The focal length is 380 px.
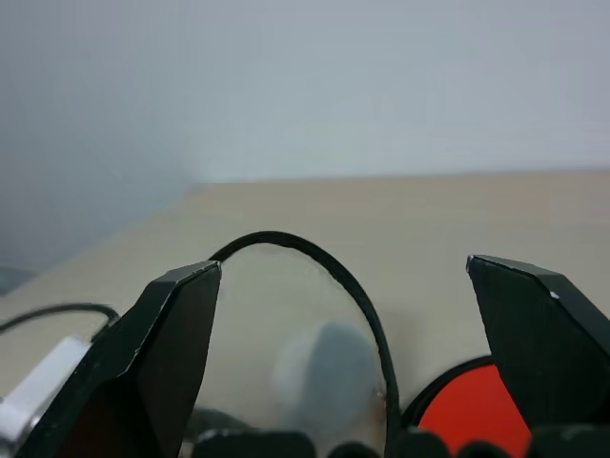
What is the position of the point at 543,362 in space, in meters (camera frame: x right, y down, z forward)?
(0.047, 0.025, 0.071)

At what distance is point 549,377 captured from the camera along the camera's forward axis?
7.0 cm

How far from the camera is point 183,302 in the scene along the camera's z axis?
74 millimetres

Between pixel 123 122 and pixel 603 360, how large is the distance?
941mm

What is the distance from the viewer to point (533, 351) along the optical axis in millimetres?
74

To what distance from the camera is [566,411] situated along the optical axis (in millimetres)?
66

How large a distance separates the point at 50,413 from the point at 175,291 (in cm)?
2.7

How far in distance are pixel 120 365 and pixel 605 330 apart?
0.08 meters

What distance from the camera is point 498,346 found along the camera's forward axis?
0.284 ft

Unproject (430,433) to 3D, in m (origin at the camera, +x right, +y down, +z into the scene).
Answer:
(0.017, 0.026, 0.047)

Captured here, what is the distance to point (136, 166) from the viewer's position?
2.900ft

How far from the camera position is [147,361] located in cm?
6.0

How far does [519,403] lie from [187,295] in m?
0.07

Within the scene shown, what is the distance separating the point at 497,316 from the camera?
0.09 m

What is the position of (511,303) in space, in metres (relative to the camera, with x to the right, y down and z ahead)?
(0.047, 0.017, 0.082)

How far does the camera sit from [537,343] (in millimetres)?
73
